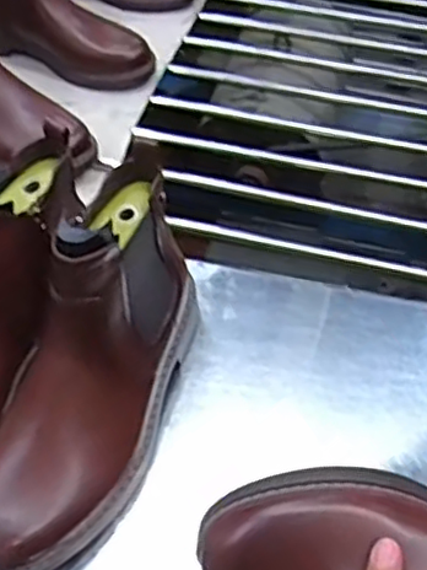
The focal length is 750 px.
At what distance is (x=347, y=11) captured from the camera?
103.0 centimetres

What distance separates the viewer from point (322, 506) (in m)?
0.445

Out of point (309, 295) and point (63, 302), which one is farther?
point (309, 295)

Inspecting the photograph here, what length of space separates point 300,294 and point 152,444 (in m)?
0.175

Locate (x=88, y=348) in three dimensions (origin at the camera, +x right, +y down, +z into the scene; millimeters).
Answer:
(-79, 40, 496)

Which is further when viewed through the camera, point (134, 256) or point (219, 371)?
point (219, 371)

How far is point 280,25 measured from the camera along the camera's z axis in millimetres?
1006

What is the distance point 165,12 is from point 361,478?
0.689m

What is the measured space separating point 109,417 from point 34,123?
391 mm

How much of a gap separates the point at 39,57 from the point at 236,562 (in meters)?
0.634

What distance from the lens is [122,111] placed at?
0.840m

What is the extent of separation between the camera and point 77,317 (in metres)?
0.482

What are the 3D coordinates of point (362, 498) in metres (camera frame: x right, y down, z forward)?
(0.087, 0.122, 0.437)

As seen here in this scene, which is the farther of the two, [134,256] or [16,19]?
[16,19]

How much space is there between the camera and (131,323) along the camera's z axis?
0.513m

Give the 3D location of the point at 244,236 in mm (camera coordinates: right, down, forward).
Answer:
(32, -49, 751)

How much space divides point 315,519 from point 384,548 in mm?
53

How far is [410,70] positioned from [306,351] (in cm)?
53.2

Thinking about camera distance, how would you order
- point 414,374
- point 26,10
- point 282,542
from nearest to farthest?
1. point 282,542
2. point 414,374
3. point 26,10

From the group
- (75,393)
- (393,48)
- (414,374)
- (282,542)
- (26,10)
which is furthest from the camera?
(393,48)

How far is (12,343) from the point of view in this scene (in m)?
0.522

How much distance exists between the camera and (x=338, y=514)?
441 millimetres

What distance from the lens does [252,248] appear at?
760mm
